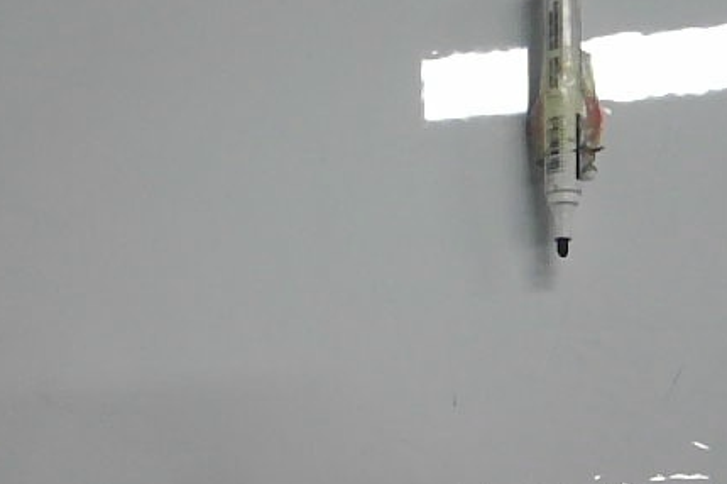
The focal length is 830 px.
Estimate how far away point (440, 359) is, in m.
0.352
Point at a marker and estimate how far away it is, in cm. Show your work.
Pixel: (563, 115)
Opposite edges: (533, 105), (599, 105)
Size in pixels = 599 - 533 = 66 px
Actual size ≈ 2.7 cm
Distance = focal length × actual size / size in pixels = 830 × 2.7 / 66 = 34.0 cm
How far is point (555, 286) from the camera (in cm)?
35.3
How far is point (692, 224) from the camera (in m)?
0.353
